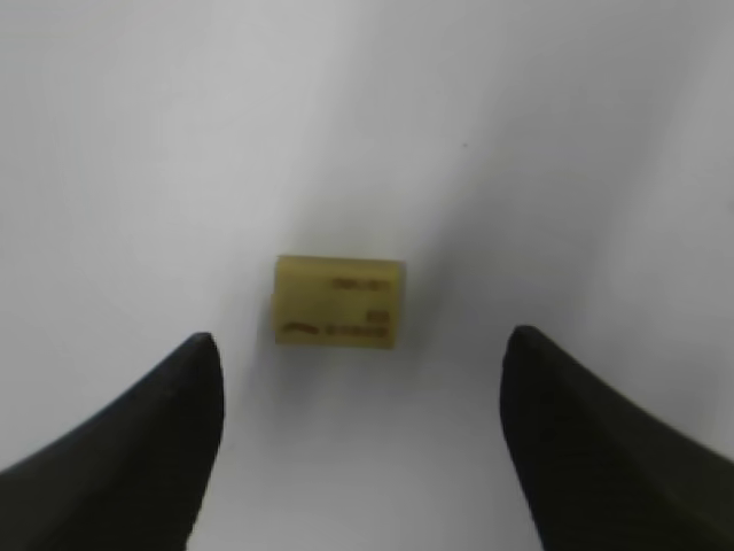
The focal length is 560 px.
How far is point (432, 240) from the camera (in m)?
0.15
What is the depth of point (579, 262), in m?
0.15
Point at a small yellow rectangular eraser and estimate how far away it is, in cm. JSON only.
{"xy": [337, 301], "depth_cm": 14.1}
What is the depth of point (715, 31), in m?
0.14
